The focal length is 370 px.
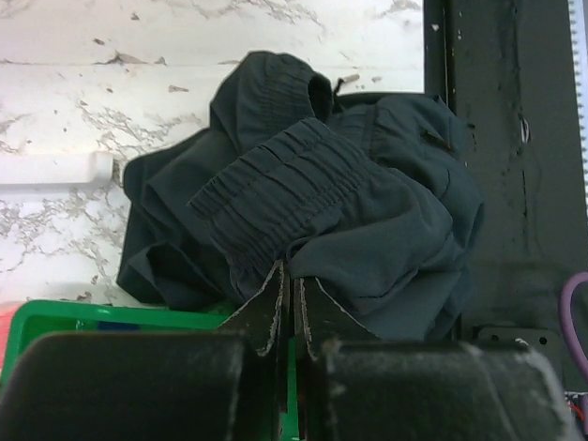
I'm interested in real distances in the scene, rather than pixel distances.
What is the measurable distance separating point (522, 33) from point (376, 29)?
0.143 meters

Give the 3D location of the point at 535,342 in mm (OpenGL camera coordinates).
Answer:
(201, -102, -301)

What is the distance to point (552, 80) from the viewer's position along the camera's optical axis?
347 mm

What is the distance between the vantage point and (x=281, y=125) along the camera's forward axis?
0.807 feet

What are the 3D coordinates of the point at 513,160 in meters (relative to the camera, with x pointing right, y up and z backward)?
(0.204, 0.055, -0.337)

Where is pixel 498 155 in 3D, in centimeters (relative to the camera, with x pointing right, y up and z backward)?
(19.1, 6.1, -33.9)

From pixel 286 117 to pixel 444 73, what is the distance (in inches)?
8.24

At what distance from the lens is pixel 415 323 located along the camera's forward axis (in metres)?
0.194

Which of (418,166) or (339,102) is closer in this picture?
(418,166)

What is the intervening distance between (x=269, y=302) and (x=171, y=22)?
1.265 feet

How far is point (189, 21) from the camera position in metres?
0.383

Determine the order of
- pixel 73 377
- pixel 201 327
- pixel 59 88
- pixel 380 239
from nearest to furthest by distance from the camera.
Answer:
pixel 73 377 < pixel 380 239 < pixel 201 327 < pixel 59 88

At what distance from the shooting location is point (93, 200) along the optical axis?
0.357 metres

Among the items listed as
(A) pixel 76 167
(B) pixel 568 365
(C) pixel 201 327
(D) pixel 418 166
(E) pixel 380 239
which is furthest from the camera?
(A) pixel 76 167

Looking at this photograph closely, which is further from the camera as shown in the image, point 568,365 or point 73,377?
point 568,365

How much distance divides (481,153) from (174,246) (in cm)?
28.6

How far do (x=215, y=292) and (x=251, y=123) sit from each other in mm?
131

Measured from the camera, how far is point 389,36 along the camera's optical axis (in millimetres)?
368

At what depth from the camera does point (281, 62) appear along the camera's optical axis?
26.0 cm

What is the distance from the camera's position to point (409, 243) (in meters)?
0.168

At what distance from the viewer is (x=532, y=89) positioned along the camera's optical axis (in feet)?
1.136

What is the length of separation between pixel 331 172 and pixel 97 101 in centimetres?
31.3

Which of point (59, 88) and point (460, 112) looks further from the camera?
point (59, 88)
